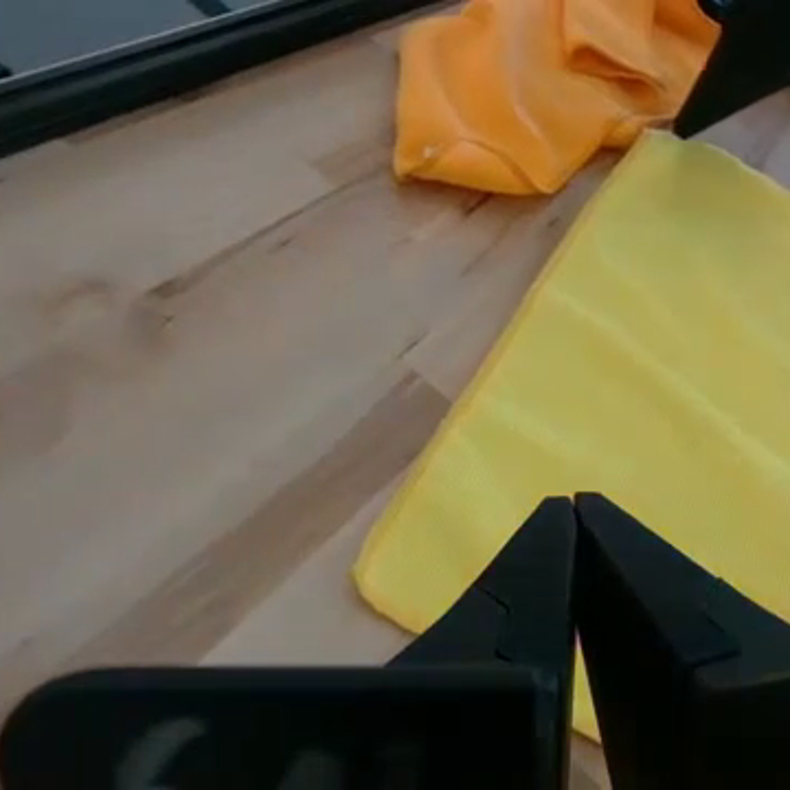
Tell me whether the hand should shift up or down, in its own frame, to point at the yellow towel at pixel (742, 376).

Down

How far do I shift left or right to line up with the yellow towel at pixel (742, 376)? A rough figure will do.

Right: 12 centimeters

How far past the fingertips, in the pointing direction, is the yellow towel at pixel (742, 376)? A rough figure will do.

27 centimeters

